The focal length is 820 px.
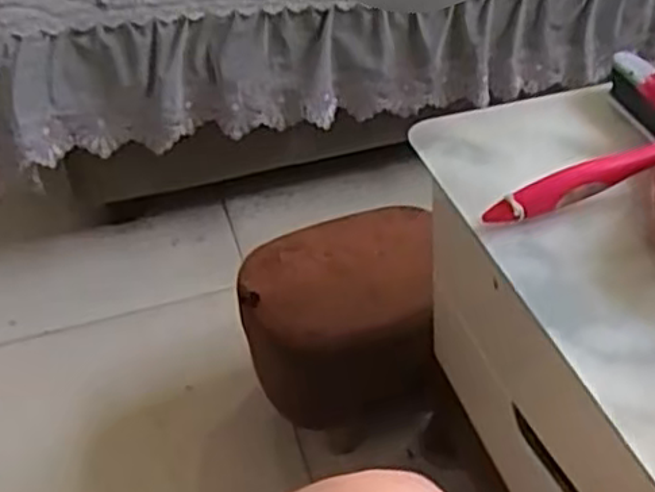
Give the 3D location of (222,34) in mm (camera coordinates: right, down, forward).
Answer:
(-159, -322, 1266)

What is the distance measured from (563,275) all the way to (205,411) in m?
0.682

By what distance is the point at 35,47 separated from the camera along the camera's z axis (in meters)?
1.174

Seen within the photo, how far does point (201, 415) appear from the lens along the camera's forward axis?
1148mm

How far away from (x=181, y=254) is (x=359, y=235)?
48.1 cm

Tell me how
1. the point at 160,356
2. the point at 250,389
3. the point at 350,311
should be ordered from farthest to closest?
the point at 160,356, the point at 250,389, the point at 350,311

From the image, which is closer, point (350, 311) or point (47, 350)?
point (350, 311)

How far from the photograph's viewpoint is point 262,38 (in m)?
1.277

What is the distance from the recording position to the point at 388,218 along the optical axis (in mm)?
1090

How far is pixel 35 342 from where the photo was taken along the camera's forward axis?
1300 mm

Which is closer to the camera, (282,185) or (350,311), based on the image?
(350,311)

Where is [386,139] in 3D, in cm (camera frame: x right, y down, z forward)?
(10.3, -18.3, 140.8)

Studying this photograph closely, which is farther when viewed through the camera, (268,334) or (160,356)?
(160,356)

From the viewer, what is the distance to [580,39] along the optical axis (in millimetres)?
1448

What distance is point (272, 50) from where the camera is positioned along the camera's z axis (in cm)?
128.8

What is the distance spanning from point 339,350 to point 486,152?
0.288 metres

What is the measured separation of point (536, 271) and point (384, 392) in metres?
0.432

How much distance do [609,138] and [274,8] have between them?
67.1 cm

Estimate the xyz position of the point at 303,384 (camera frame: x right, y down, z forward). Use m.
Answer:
(-0.026, 0.157, 0.940)

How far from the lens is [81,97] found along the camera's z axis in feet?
4.039

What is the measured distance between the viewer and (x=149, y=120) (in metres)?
1.277

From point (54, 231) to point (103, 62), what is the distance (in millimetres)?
459

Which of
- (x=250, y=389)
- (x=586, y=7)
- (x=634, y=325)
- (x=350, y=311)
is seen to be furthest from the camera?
(x=586, y=7)
